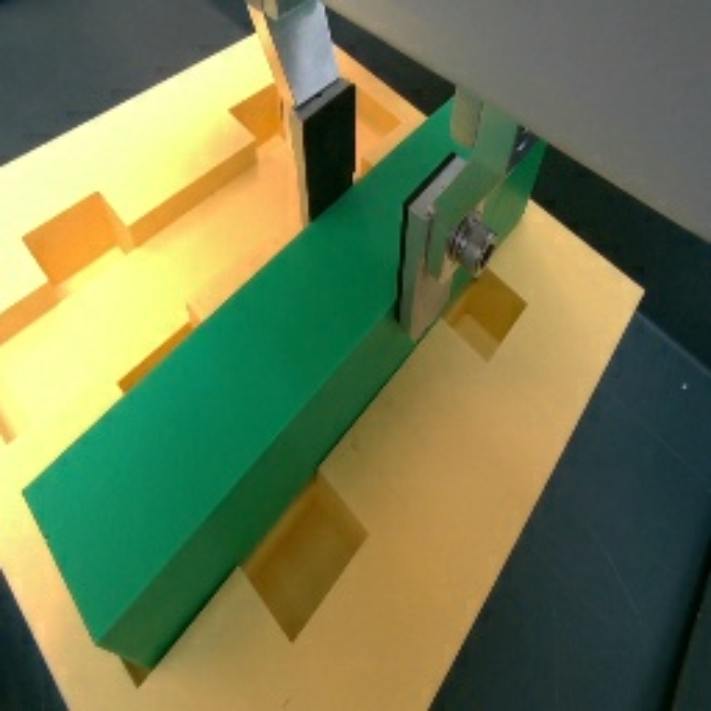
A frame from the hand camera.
- Guess how far the spot at (198, 562) is from the lens. Measure in m. A rough figure will do. Reply in plain English.
- The range from the camera to the spot at (198, 562) is 0.10 m.
- Which has more distance from the camera: the spot at (609, 487) or the spot at (145, 273)? Reply in plain English.
- Of the two, the spot at (145, 273) and the spot at (609, 487), the farther is the spot at (609, 487).
- Give me the depth of the spot at (51, 170). Measure in m. A rough figure will do. Reply in plain English.
- The spot at (51, 170) sits 0.19 m from the camera.
